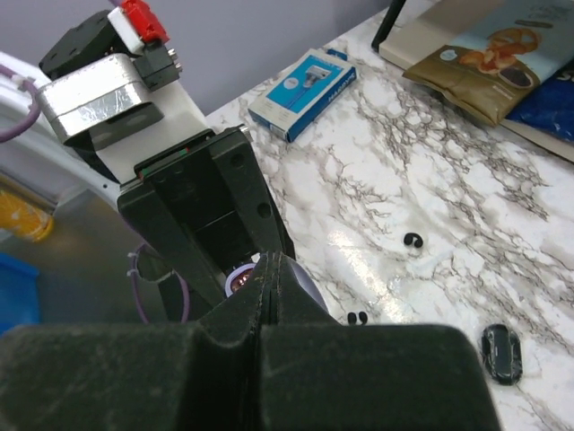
Find the depth of pixel (37,78).
Answer: 12.2 inches.
Guess how far pixel (154,85) is from the lens.
Answer: 6.6 inches.
Which is the more distant of pixel (420,220) and pixel (131,52)?
Answer: Pixel (420,220).
Guess how far pixel (482,303) is from the lens.
Answer: 17.4 inches.
Estimate the camera's range to pixel (451,66).
Answer: 22.8 inches.
Camera-to-pixel (447,250) range?
Answer: 19.1 inches.
